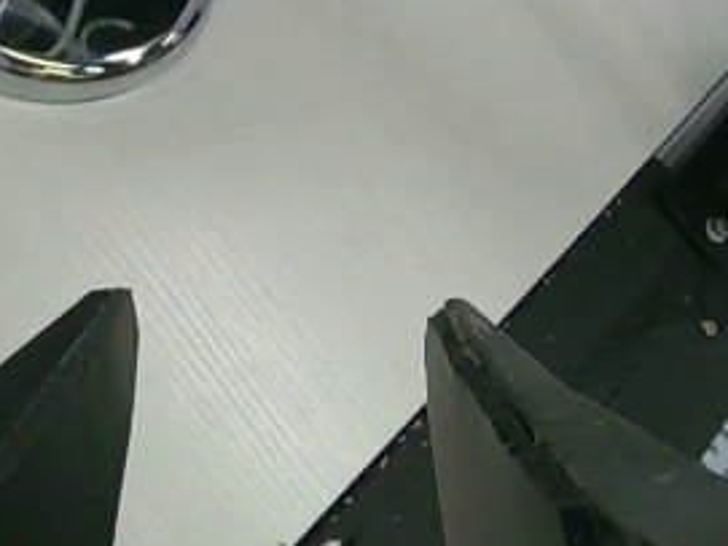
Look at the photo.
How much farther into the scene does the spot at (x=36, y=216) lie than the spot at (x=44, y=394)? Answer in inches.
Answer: about 11.8 in
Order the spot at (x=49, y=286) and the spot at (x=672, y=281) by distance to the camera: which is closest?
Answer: the spot at (x=49, y=286)
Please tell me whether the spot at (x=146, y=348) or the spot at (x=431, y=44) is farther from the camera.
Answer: the spot at (x=431, y=44)
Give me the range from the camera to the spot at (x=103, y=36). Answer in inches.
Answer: about 16.3 in
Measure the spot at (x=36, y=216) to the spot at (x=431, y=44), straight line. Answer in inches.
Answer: about 8.4 in
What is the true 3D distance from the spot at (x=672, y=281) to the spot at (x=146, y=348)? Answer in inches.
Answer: about 10.7 in
